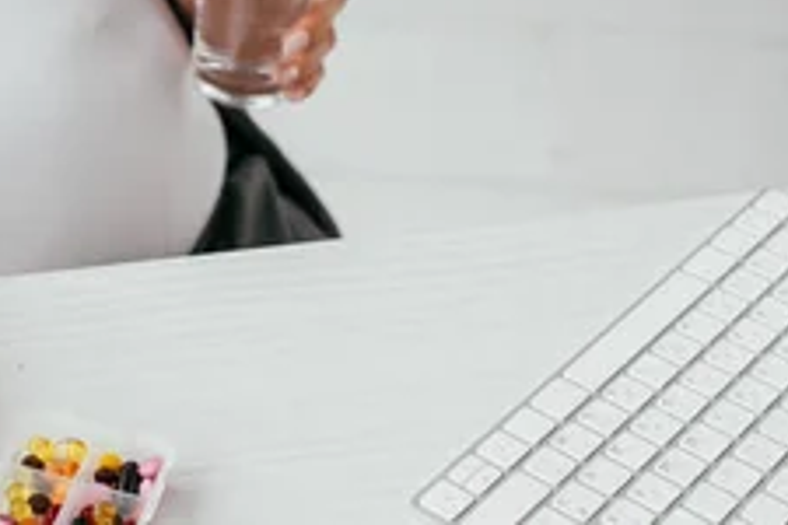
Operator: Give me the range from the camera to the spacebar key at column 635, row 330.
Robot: 62.0in
